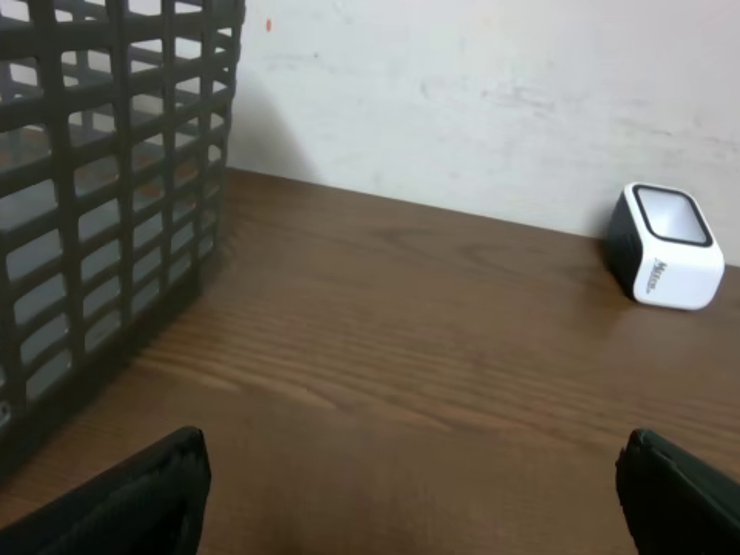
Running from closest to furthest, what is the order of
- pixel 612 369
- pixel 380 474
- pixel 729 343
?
pixel 380 474 < pixel 612 369 < pixel 729 343

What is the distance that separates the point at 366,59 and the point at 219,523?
1.529 ft

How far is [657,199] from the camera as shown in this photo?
0.51 m

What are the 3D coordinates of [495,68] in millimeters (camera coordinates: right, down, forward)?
(135, -224, 526)

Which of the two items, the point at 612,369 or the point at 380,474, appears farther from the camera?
the point at 612,369

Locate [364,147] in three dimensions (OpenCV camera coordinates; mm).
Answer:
(-5, -153, 591)

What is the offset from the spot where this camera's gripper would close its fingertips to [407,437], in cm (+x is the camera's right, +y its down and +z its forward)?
(1.7, 6.4, 21.0)

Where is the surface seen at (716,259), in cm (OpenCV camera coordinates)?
(33.8, -1.7, 46.1)

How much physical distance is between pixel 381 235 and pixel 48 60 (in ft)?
1.21

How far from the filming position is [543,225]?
609mm

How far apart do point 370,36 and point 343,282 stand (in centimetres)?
27.5

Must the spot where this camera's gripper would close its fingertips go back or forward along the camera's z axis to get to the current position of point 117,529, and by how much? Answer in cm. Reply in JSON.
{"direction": "back", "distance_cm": 2.0}

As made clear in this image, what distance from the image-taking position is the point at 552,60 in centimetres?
51.4

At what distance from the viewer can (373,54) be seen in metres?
0.54

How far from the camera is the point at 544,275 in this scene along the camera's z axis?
1.659 ft

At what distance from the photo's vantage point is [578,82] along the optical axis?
52.1 cm

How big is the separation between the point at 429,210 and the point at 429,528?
40.7 cm

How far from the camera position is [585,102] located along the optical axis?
0.53 metres

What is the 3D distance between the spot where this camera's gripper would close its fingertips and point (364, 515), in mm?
187

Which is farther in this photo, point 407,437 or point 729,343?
point 729,343

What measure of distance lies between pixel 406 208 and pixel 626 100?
271 mm

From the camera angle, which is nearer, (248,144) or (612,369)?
(612,369)

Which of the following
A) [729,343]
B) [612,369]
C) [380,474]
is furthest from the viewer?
[729,343]

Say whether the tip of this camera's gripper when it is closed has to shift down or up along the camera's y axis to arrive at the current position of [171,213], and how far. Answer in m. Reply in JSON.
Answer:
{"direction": "up", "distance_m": 0.072}

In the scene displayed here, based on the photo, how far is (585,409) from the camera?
1.135ft

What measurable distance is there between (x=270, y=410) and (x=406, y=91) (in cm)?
38.9

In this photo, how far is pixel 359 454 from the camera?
0.29m
